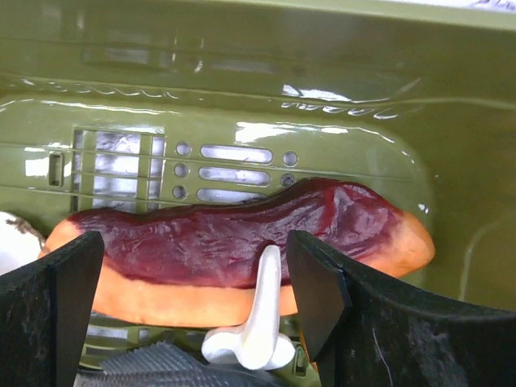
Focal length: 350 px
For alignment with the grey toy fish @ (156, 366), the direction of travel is left.
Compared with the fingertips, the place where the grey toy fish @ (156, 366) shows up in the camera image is lower.
